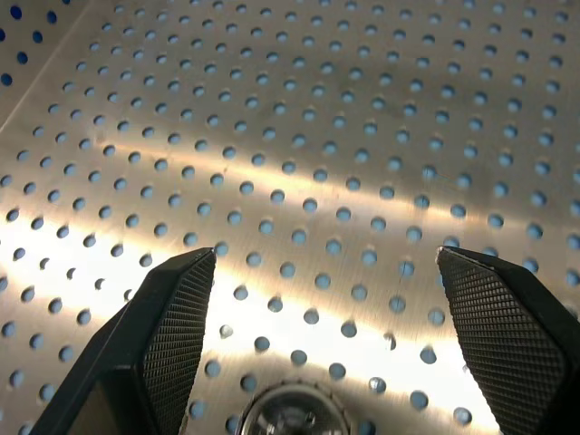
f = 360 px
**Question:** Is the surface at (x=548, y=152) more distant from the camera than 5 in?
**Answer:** yes

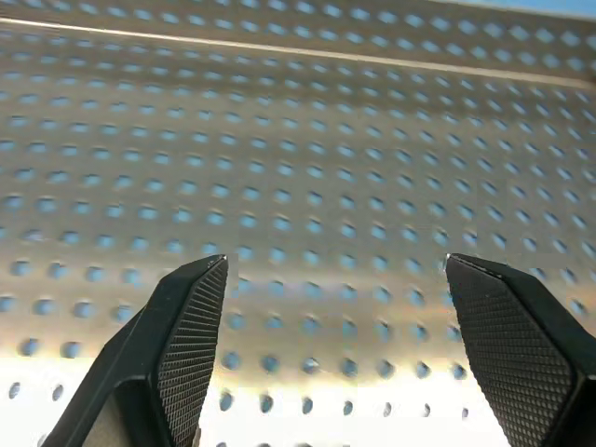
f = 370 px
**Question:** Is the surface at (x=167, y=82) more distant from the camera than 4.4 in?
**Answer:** yes

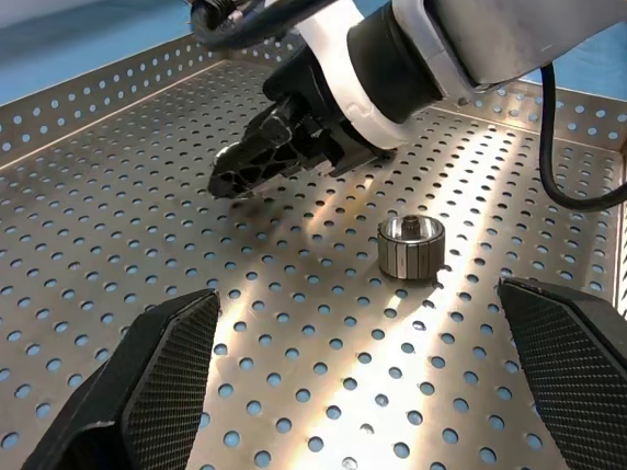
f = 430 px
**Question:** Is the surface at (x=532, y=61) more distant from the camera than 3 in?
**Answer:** yes

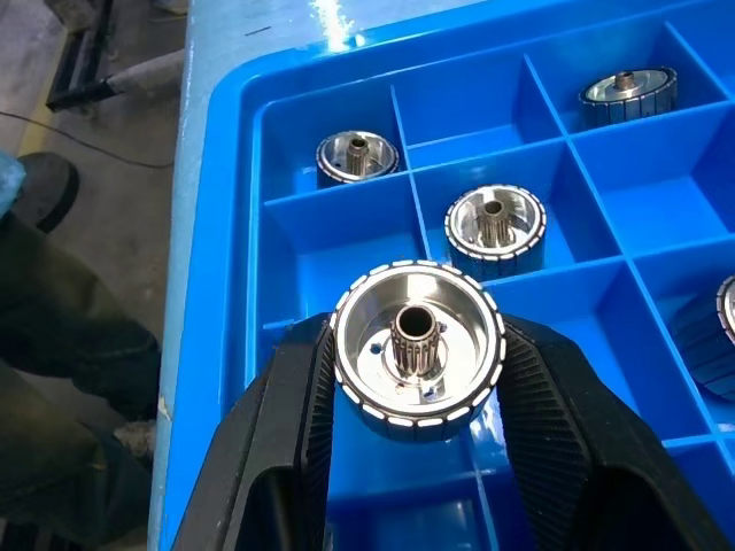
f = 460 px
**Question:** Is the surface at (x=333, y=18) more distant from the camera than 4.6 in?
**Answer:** yes

